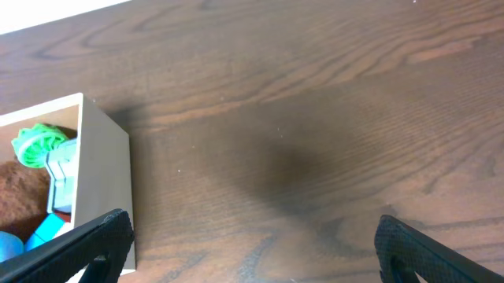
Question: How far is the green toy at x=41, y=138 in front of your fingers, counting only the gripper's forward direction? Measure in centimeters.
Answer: 18.6

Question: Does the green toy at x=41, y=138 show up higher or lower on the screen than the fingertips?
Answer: Higher.

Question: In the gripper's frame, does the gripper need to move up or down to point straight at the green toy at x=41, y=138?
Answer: down

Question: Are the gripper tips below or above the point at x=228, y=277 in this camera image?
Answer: Above.

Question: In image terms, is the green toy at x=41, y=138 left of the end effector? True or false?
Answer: True.

